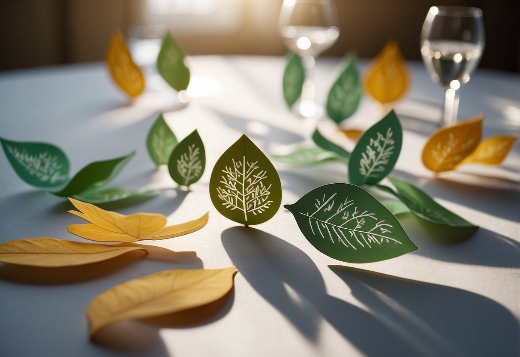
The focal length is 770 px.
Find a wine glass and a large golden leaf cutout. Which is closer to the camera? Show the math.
Wine glass: pixel (452, 50), depth ≈ 96.6 cm
Large golden leaf cutout: pixel (127, 225), depth ≈ 61.6 cm
Comparison: 61.6 < 96.6
Closer to the camera: large golden leaf cutout
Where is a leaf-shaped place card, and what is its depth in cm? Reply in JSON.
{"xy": [158, 295], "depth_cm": 53.6}
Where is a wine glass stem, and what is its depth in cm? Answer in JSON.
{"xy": [450, 107], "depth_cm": 101.0}
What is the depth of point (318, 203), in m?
0.609
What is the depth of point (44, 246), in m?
0.592
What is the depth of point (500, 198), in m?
0.768
